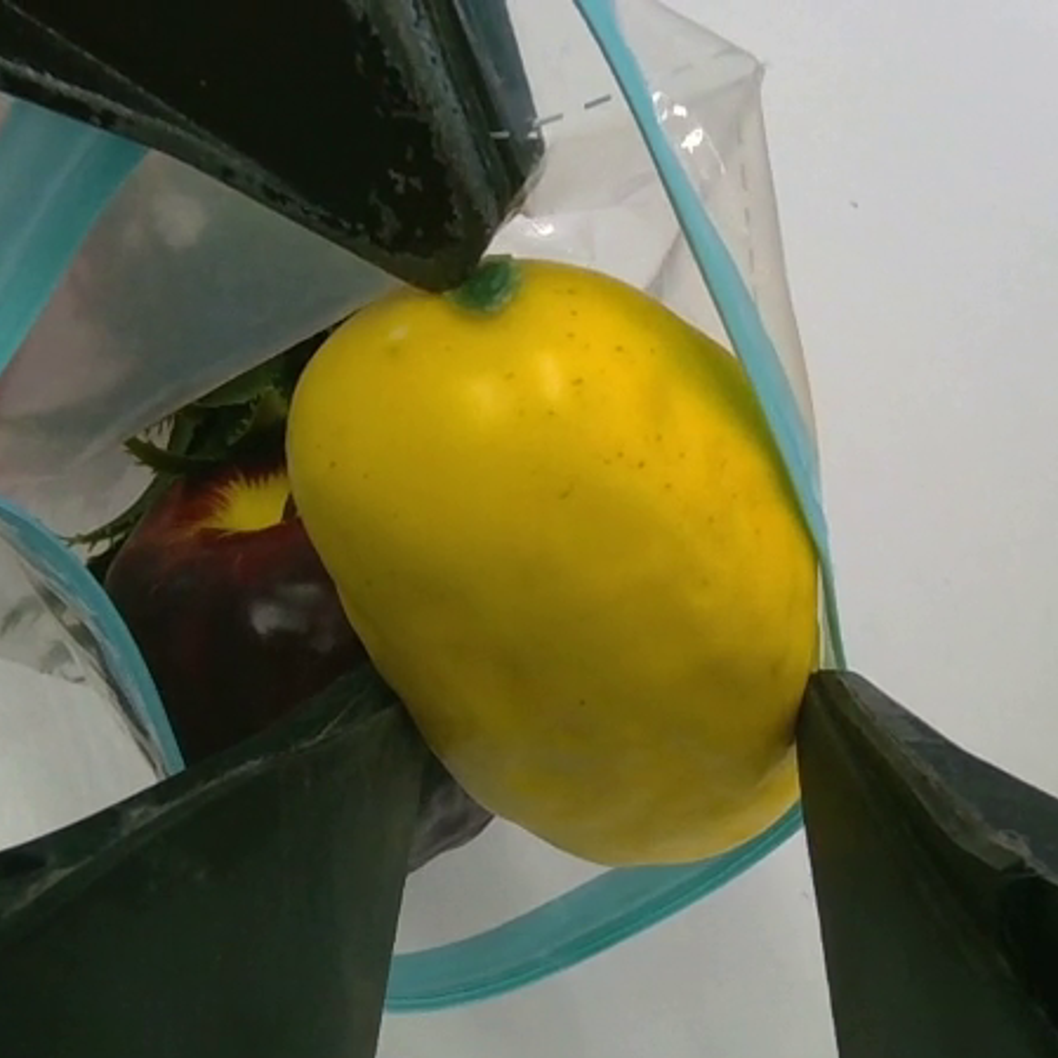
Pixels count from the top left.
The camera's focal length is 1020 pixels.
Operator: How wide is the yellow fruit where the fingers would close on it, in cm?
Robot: In reality, the yellow fruit is 5.4 cm wide.
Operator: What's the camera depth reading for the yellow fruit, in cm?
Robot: The range from the camera to the yellow fruit is 10.5 cm.
